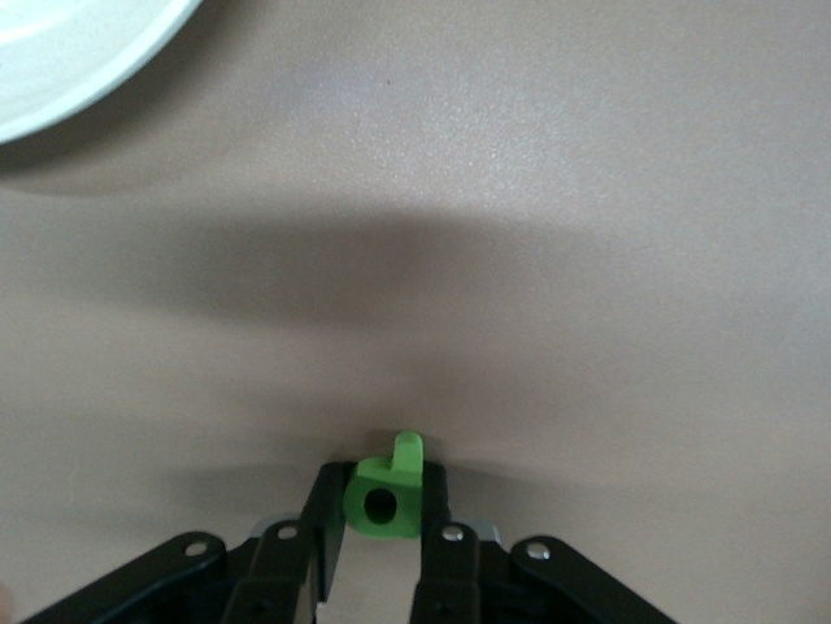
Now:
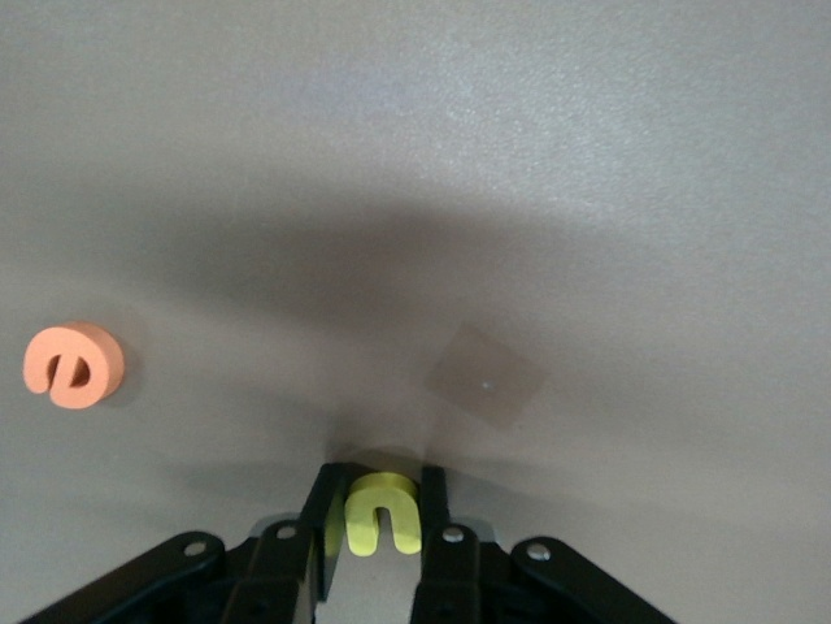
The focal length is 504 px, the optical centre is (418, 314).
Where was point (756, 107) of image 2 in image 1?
[499, 363]
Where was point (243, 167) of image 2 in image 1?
[74, 457]
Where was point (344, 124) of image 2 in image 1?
[154, 414]
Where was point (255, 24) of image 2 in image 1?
[63, 345]
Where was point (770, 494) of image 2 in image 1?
out of view
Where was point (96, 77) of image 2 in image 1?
out of view
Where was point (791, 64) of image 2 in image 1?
[519, 328]
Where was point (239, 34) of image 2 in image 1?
[51, 354]
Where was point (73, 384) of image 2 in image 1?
out of view
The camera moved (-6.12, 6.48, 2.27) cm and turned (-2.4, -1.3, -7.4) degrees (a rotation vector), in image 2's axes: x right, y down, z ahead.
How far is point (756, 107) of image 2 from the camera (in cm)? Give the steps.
Match in image 1: (499, 363)
Lens distortion: small
Without the rotation = (499, 363) rotated by (2.4, 1.3, 7.4) degrees = (505, 353)
Shift in x = 505 - 756 = -251 px
Pixels from centre = 505 - 418 = 87 px
Depth = (focal length * move right - pixels from centre * move ahead) / shift = (504 * (-6.12) - 87 * 2.27) / (-251) = (-3084.48 - 197.49) / (-251) = -3281.97 / (-251) = 13.1 cm
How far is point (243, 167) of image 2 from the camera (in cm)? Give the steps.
Match in image 1: (74, 457)
Lens distortion: small
Without the rotation = (74, 457) rotated by (2.4, 1.3, 7.4) degrees = (80, 389)
Shift in y = 389 - 167 = 222 px
Pixels from centre = 389 - 314 = 75 px
Depth = (focal length * move down - pixels from centre * move ahead) / shift = (504 * 6.48 - 75 * 2.27) / 222 = (3265.92 - 170.25) / 222 = 3095.67 / 222 = 13.9 cm
